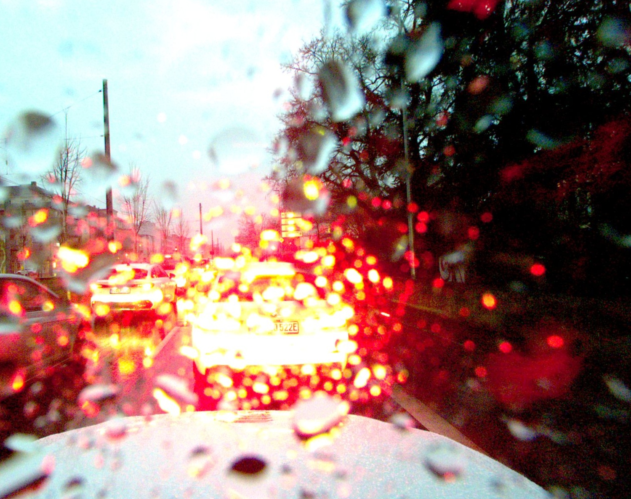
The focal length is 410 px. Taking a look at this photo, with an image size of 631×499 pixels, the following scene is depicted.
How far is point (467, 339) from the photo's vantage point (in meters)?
7.47

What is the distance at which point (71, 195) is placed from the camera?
13082mm

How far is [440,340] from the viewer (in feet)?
25.8

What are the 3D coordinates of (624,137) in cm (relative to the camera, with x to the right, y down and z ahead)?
(470, -173, 757)

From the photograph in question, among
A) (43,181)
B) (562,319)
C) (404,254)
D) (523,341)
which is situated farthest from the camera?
(404,254)

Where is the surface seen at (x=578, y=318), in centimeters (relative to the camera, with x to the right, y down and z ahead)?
(343, 93, 635)

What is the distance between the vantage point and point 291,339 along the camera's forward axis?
170 inches

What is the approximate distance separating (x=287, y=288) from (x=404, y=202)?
38.6ft

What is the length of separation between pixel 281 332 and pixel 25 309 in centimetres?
276

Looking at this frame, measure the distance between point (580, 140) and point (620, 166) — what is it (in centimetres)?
65

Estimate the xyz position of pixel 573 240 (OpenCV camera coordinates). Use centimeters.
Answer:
(420, -14, 792)

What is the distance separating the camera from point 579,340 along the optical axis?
6.31 metres

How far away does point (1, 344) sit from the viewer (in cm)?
331

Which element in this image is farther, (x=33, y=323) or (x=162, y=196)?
(x=162, y=196)

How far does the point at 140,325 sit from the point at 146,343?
0.48m

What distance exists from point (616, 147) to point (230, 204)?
30449 millimetres

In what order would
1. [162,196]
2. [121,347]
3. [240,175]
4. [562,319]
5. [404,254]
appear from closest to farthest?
1. [562,319]
2. [121,347]
3. [404,254]
4. [162,196]
5. [240,175]

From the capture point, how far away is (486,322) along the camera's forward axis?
8366 mm

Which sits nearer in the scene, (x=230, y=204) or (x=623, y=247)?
(x=623, y=247)

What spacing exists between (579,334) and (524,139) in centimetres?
359

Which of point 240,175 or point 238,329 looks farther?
point 240,175

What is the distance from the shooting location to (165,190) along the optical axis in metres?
32.7

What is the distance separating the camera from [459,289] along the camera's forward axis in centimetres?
925
